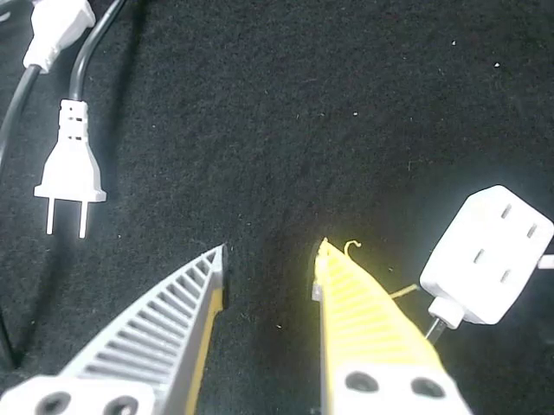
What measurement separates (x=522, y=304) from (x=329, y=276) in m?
0.10

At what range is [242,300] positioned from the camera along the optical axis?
0.16m

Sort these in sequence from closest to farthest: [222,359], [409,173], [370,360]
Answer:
[370,360], [222,359], [409,173]

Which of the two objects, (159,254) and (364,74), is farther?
(364,74)

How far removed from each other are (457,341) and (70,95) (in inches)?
7.00

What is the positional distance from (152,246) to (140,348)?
7.9 cm

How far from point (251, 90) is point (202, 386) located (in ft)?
0.41

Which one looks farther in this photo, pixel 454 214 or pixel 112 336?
pixel 454 214

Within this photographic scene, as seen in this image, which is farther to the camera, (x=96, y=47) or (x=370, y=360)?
(x=96, y=47)

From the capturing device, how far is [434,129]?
178mm

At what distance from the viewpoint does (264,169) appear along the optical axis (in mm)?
169

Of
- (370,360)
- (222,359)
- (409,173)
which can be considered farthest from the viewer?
(409,173)

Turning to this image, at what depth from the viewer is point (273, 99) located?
17.6 centimetres

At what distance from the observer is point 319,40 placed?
185 mm

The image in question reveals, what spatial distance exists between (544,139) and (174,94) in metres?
0.17

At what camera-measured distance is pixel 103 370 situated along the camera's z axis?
0.08 m

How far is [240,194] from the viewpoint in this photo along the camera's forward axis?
166 mm

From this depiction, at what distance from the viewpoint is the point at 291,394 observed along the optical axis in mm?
150

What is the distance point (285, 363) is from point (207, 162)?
8.7 centimetres

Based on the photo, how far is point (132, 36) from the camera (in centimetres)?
17.9

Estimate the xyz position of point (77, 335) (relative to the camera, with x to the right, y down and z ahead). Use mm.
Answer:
(-72, 51, 150)

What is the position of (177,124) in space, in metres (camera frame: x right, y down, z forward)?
(-0.039, -0.033, 0.171)

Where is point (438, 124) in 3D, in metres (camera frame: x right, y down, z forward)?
(0.077, -0.035, 0.178)
